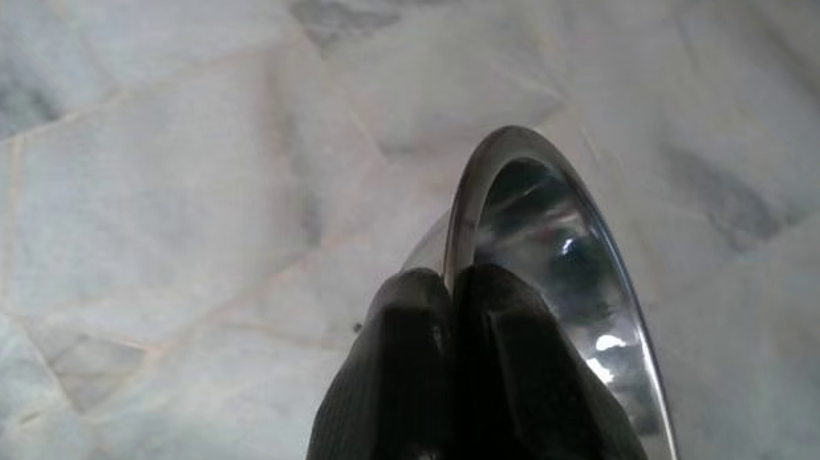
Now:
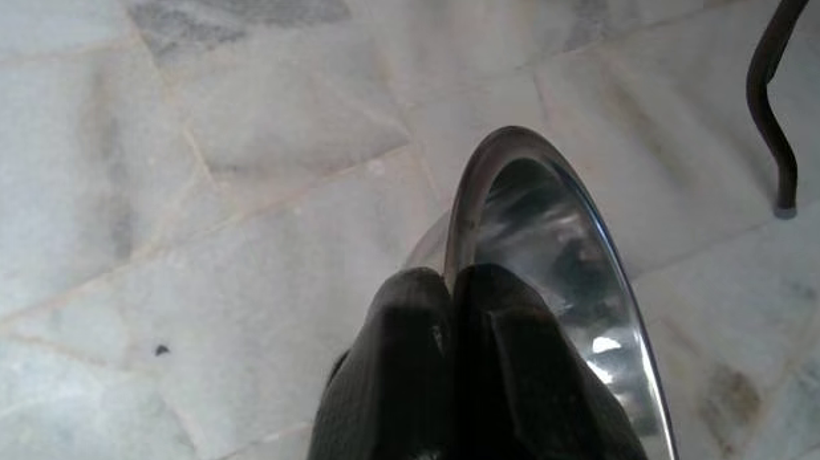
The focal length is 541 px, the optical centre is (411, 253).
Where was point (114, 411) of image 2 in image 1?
[323, 386]
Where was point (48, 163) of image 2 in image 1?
[236, 162]
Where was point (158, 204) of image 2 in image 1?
[339, 191]
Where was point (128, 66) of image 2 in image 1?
[295, 62]
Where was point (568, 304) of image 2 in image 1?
moved
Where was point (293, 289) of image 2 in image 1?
hidden
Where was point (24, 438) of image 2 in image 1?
[250, 414]
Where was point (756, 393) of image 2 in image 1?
out of view
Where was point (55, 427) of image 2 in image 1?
[274, 403]
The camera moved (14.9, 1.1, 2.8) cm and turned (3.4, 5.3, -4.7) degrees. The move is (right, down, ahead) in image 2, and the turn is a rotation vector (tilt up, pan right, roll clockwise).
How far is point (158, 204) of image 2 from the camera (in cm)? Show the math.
Match in image 1: (339, 191)
Lens distortion: small
With the camera's turn undone = (339, 191) rotated by (-3.4, -5.3, 4.7) degrees = (292, 215)
Parallax in x = 292 − 158 = 134 px
Pixels from centre = 292 − 411 = -119 px
Depth = (focal length × move right − pixels from centre × move ahead) ÷ parallax = (541 × 14.9 − (-119) × 2.8) ÷ 134 = (8060.9 − (-333.2)) ÷ 134 = 8394.1 ÷ 134 = 62.6 cm
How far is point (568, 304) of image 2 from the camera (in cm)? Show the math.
Match in image 1: it moved, so can't triangulate
Depth ≈ 20.0 cm
